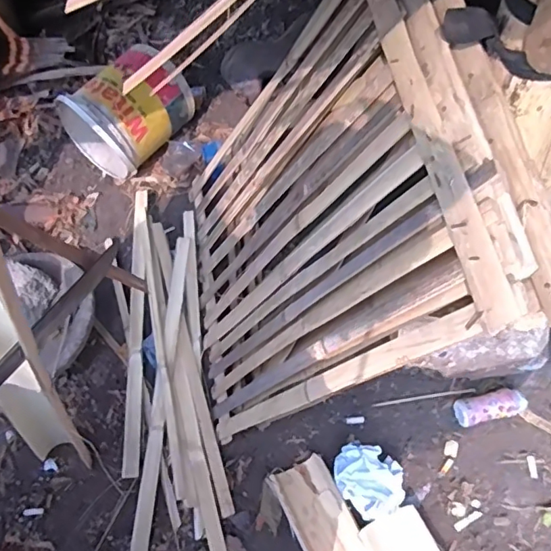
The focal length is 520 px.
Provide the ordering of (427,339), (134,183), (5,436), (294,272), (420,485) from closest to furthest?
(427,339) < (294,272) < (420,485) < (5,436) < (134,183)

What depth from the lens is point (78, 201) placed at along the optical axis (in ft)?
3.225

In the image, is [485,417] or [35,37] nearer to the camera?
[485,417]

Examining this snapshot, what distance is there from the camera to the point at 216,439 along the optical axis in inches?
29.06

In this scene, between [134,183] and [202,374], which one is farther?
[134,183]

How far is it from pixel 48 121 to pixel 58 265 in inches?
16.31

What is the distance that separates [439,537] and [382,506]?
0.101 metres

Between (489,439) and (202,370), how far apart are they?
0.414m

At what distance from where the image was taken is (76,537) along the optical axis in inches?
27.55

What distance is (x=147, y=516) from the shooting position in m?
0.708

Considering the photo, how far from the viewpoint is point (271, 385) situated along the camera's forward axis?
64.2 cm

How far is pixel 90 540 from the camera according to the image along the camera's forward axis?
0.697 m

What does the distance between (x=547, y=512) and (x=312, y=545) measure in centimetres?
29.7

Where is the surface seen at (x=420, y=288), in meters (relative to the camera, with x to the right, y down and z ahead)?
(0.124, 0.011, 0.457)

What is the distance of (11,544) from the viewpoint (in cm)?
69.7

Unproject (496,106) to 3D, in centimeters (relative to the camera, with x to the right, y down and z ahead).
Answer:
(18.9, -14.5, 45.7)

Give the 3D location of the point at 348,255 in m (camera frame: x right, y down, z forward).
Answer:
(0.076, -0.021, 0.550)

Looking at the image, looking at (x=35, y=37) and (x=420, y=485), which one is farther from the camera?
(x=35, y=37)

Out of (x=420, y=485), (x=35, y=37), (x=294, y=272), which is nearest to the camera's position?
(x=294, y=272)

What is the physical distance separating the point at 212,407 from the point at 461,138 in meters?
0.503

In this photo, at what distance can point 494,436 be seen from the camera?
0.722 metres

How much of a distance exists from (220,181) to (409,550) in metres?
0.597

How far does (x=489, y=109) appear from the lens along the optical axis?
0.462 meters
